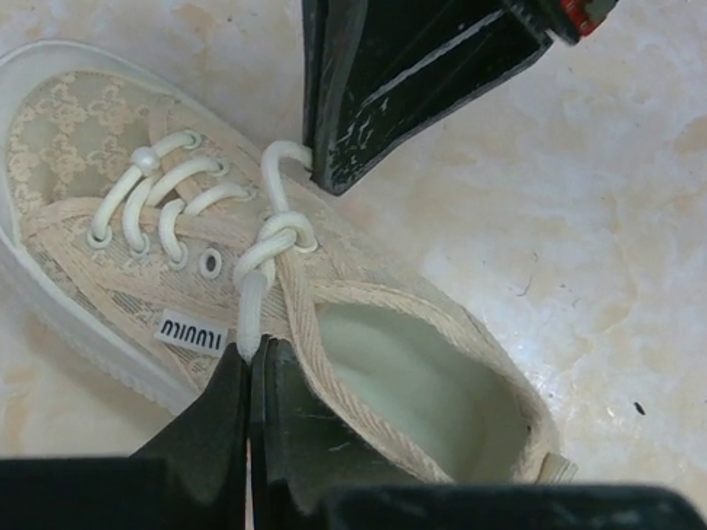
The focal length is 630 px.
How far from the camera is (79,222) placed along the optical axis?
0.642 feet

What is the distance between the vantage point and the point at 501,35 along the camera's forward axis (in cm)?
18.8

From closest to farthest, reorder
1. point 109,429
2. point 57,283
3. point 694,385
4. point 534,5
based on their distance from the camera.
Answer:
1. point 534,5
2. point 57,283
3. point 109,429
4. point 694,385

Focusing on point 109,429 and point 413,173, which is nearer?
point 109,429

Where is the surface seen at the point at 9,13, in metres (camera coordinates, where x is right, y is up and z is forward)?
(-0.163, 0.120, 0.277)

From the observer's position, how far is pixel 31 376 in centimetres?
22.4

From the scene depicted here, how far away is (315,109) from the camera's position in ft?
0.655

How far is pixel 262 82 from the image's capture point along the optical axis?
0.285m

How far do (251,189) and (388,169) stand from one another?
91 mm

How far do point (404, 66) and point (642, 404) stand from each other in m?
0.167

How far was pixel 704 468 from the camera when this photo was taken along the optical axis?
10.13 inches

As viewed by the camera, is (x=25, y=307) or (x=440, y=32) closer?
(x=440, y=32)

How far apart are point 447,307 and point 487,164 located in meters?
0.122

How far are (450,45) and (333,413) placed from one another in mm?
125

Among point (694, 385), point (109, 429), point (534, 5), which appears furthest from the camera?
point (694, 385)

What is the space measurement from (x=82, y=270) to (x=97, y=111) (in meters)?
0.062

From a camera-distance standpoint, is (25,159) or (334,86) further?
(25,159)

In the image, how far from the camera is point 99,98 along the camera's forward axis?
217mm

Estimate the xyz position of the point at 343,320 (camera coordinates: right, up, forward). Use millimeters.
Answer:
(-4, -16, 186)

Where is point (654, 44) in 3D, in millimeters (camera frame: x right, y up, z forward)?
(143, 106, 327)

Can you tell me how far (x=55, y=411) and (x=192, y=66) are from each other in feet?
0.536

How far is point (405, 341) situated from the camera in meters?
0.187

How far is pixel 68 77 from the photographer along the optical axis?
8.47 inches
